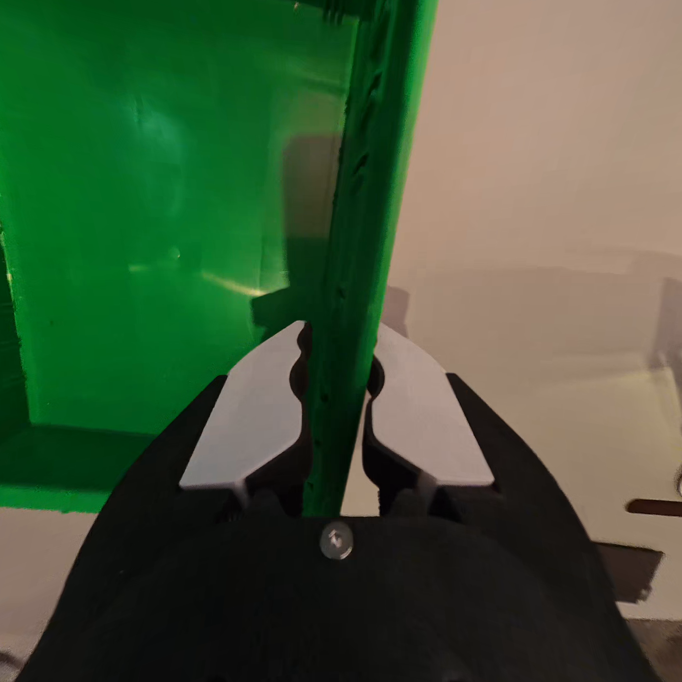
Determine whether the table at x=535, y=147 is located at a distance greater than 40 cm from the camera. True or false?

false

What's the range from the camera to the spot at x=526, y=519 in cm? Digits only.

5.7

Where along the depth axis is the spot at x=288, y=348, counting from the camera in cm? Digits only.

10.9

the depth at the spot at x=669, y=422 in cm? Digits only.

27.1

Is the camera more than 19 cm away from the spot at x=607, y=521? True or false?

true

